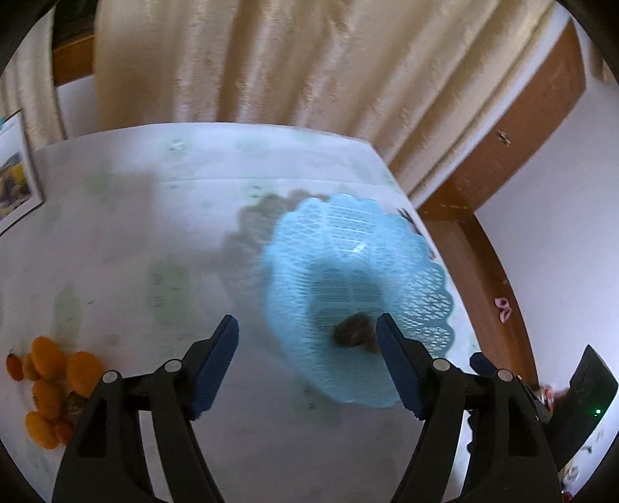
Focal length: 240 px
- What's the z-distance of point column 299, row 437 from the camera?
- Around 16.5 centimetres.
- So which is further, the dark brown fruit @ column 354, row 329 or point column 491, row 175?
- Point column 491, row 175.
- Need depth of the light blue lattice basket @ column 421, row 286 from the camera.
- Around 26.2 centimetres.
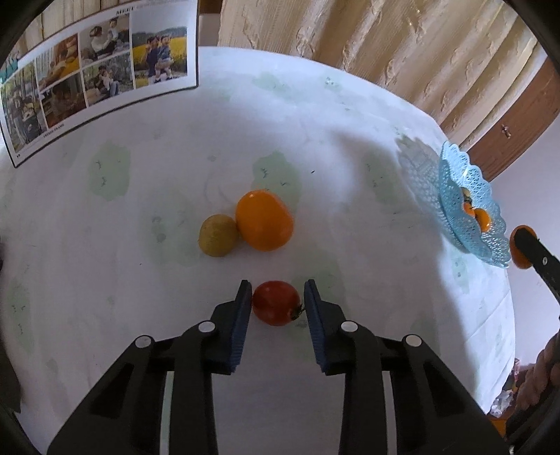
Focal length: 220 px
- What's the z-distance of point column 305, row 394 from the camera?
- Around 11.5 centimetres.
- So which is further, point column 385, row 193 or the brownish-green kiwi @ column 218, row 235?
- Point column 385, row 193.
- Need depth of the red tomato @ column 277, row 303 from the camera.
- Around 11.8 centimetres.
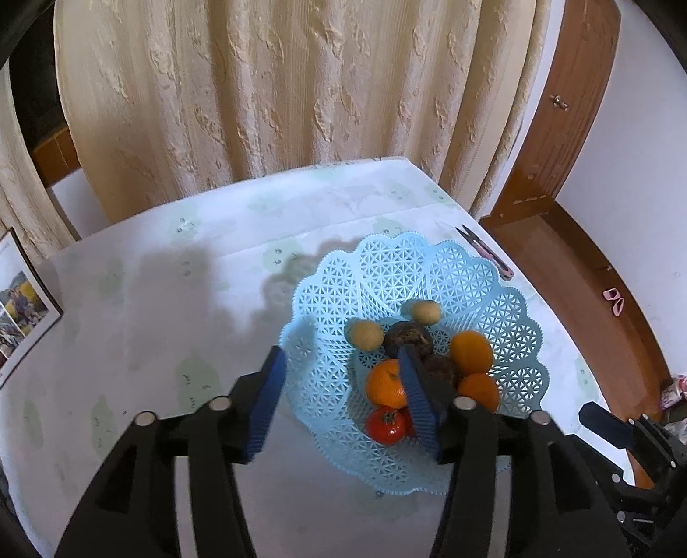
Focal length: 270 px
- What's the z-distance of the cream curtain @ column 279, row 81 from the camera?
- Around 45.1 centimetres.
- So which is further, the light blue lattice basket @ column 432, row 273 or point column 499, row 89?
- Point column 499, row 89.
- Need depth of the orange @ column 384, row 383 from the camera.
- Around 17.9 centimetres.
